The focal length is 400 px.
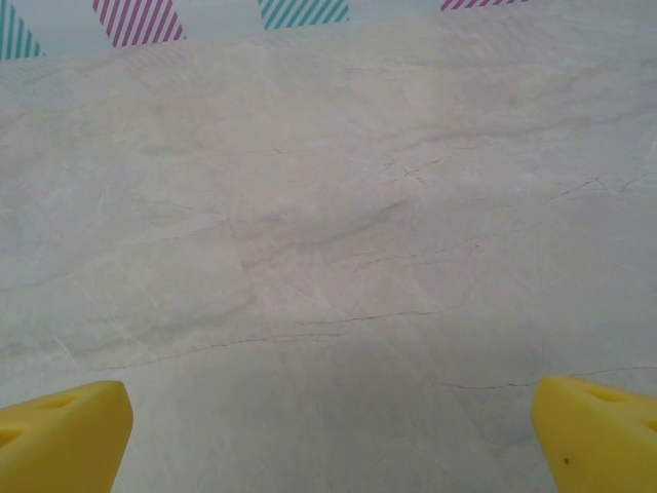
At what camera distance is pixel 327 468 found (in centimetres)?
14.5

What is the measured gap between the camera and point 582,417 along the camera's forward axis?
0.251 feet

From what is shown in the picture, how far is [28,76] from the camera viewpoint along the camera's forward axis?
0.408 metres

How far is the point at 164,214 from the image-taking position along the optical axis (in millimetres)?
245

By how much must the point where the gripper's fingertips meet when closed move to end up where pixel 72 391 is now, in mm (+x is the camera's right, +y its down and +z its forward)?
(-54, -5, -9)

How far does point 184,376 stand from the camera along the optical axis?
17.6 cm

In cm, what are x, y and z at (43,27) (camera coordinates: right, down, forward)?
(-30.3, -23.9, 43.3)

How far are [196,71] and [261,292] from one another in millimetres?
255

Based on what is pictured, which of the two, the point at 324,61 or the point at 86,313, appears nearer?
the point at 86,313

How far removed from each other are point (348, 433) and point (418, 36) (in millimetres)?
322

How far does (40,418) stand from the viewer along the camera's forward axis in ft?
0.236

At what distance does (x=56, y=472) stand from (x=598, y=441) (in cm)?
9.7

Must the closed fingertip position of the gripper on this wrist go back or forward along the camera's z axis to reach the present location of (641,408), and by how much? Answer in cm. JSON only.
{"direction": "back", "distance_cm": 2.0}

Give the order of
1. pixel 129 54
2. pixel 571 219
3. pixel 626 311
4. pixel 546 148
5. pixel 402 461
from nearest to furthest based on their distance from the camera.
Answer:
pixel 402 461 < pixel 626 311 < pixel 571 219 < pixel 546 148 < pixel 129 54

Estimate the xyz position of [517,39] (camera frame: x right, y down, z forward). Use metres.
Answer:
(0.153, -0.164, 0.314)

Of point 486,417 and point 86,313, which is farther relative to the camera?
point 86,313

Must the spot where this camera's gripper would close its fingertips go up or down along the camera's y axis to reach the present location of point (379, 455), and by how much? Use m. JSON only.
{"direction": "down", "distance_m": 0.040}

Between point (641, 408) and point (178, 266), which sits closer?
point (641, 408)

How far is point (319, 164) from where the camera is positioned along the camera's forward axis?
0.829 feet

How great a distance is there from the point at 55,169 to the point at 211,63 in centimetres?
16.3

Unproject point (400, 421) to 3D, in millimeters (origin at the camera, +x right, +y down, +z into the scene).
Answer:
(29, 65, 151)

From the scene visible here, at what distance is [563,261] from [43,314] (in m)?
0.259

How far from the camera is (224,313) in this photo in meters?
0.193

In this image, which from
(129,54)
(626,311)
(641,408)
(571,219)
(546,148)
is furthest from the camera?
(129,54)

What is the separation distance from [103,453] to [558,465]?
96 mm

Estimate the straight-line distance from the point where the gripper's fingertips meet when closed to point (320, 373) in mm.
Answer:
77

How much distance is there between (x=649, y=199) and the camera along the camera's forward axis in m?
0.199
